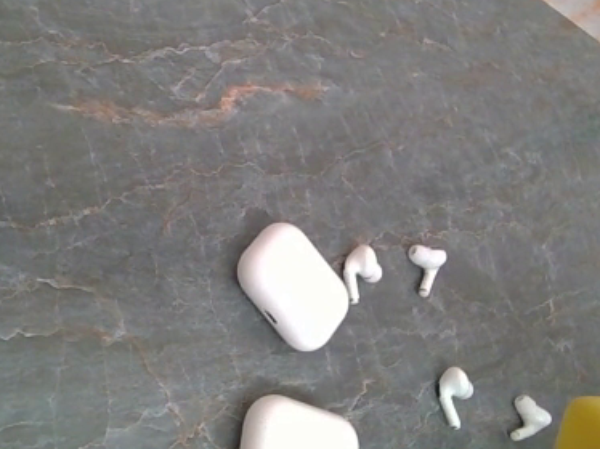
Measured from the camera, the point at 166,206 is 28.9 centimeters away.
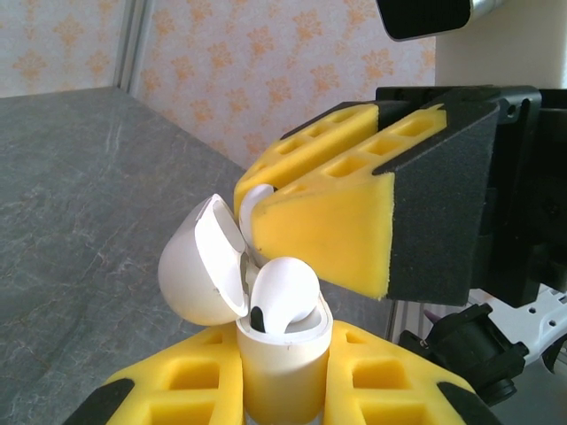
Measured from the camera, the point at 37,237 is 38.8 centimeters away.
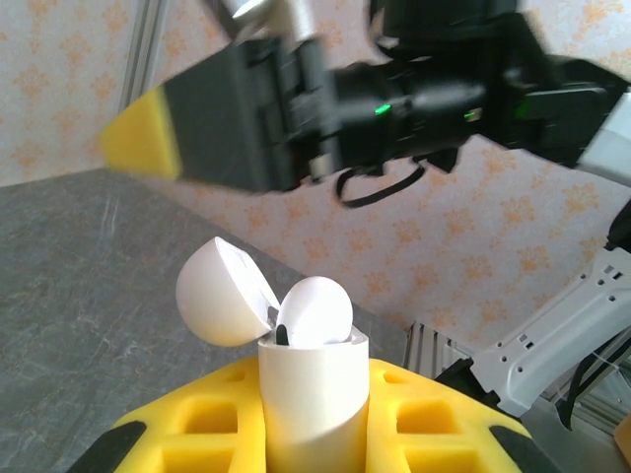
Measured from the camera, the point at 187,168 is 15.1 centimeters away.
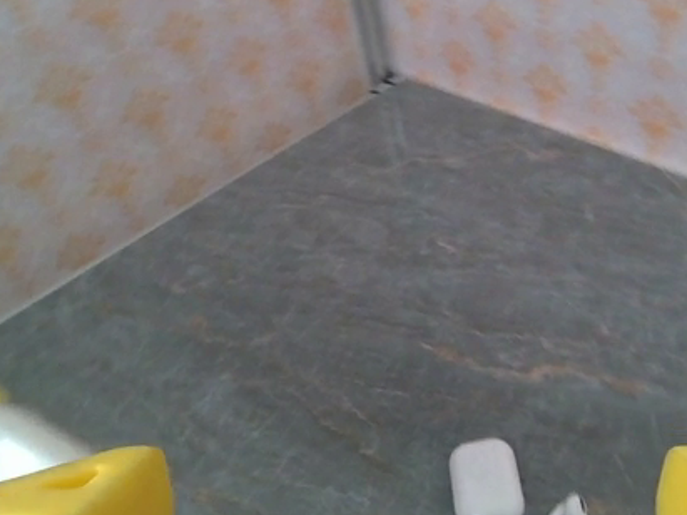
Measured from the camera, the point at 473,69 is 81.5 centimeters away.
